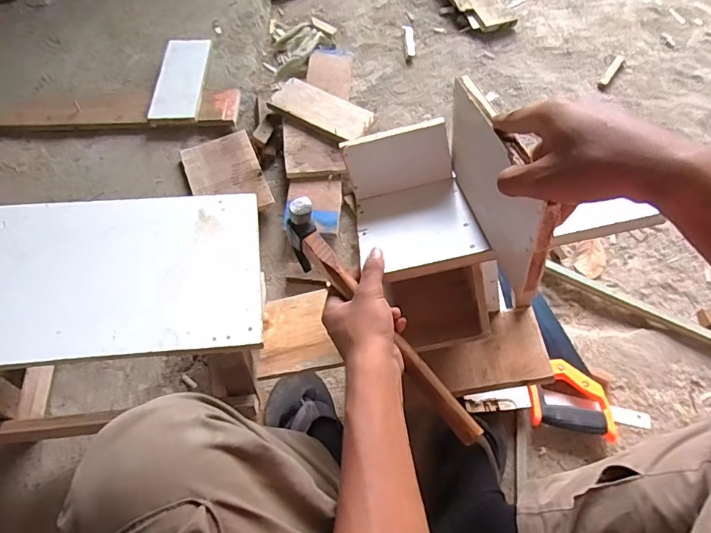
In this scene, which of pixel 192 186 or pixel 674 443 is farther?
pixel 192 186

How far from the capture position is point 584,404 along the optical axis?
29.82 inches

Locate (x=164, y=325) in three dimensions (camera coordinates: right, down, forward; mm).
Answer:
(-224, 69, 549)

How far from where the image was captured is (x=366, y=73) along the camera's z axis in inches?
45.76

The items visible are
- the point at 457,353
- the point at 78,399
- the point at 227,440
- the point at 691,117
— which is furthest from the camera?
the point at 691,117

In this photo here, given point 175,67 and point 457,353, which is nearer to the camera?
point 457,353

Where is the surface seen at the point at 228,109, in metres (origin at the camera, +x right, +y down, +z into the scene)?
(-0.282, -0.350, 1.040)

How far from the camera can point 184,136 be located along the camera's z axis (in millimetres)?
1012

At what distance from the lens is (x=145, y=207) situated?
2.076 ft

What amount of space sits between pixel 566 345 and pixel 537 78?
0.695 metres

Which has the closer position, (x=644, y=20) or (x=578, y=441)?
(x=578, y=441)

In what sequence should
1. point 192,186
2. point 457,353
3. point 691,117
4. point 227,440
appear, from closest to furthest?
point 227,440
point 457,353
point 192,186
point 691,117

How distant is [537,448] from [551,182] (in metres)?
0.557

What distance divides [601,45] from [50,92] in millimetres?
1361

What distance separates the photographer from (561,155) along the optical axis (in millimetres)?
303

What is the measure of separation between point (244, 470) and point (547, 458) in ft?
1.958

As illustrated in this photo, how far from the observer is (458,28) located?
49.08 inches

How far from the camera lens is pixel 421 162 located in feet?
1.771

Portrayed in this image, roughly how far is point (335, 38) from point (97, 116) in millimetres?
613

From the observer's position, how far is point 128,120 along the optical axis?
102.1 centimetres

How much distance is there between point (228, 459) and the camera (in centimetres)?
28.0

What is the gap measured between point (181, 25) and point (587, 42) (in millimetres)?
1050

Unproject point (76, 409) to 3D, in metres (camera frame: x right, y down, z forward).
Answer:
(-0.442, 0.226, 0.741)
